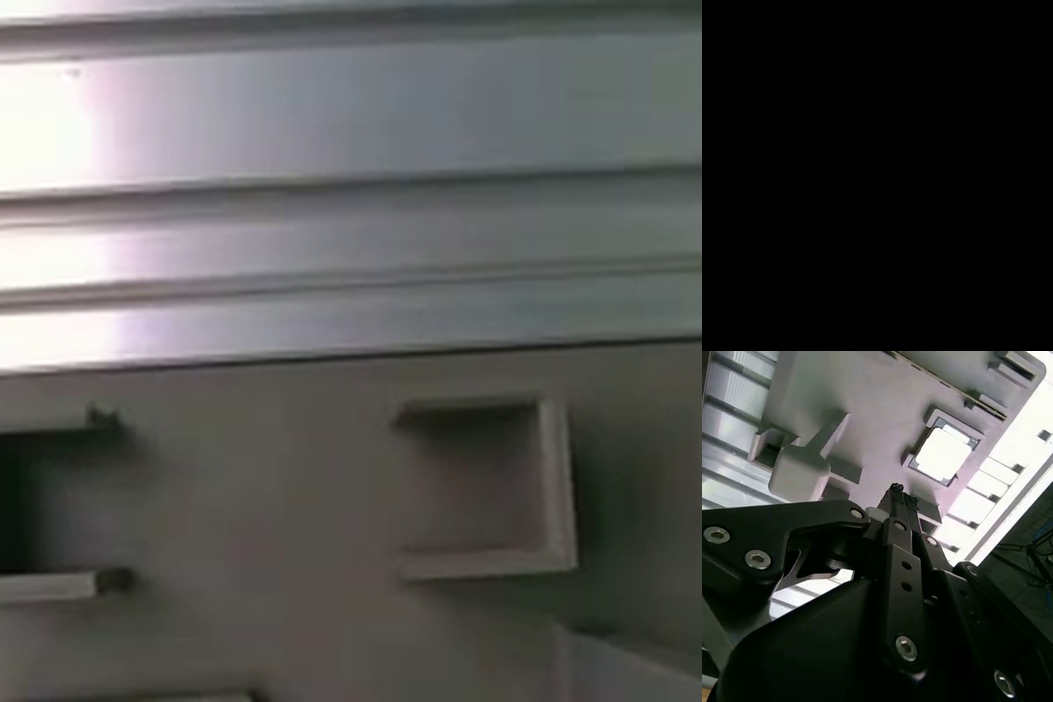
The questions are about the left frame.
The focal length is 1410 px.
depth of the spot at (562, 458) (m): 0.28
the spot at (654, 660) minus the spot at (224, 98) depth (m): -0.09
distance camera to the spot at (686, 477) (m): 0.32
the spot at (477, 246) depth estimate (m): 0.33
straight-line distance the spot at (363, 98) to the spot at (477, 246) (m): 0.04
